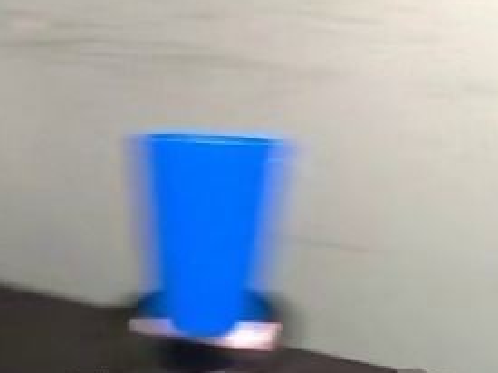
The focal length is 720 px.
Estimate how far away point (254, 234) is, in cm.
29.3
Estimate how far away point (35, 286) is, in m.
0.980
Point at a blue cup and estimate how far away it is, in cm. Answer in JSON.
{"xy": [209, 181], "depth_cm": 28.1}
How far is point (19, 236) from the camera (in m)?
0.968
